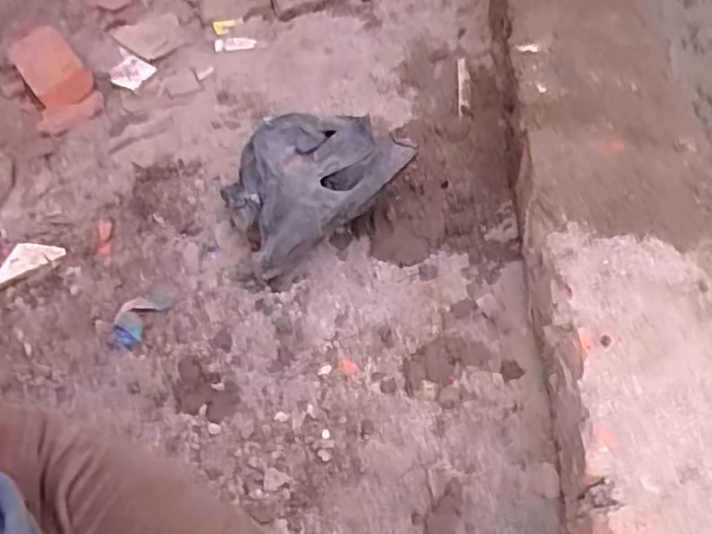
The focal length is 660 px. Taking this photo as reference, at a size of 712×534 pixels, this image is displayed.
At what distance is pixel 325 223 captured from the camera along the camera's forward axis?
645 millimetres

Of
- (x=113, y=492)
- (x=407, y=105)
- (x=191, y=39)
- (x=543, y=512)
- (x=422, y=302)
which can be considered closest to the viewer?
(x=113, y=492)

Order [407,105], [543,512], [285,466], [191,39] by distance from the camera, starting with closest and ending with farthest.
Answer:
1. [543,512]
2. [285,466]
3. [407,105]
4. [191,39]

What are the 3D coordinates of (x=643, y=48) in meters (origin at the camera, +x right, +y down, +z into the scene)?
(0.280, -0.213, 0.642)

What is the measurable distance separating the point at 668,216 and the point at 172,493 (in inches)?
16.69

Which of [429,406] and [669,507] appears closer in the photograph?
[669,507]

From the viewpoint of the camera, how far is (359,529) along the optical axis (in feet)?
1.92

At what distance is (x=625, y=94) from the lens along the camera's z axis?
1.977 ft

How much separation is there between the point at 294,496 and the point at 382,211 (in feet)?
0.99

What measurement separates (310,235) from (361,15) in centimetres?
46.8

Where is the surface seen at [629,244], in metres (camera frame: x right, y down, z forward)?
(0.217, -0.018, 0.525)

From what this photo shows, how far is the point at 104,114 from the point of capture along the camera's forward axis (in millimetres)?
900

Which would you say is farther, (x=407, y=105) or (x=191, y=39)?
(x=191, y=39)

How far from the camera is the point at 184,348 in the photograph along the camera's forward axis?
26.97 inches

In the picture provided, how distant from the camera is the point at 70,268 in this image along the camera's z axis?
75.2 centimetres

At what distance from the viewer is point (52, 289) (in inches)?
29.58

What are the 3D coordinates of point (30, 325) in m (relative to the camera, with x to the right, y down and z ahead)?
(-0.361, 0.064, 0.733)

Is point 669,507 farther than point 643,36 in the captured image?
No

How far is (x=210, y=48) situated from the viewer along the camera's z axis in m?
0.99

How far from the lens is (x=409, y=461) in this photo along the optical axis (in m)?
0.59

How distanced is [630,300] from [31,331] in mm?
610

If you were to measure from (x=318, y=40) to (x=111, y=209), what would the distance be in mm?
371

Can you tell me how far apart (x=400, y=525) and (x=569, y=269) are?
266 millimetres
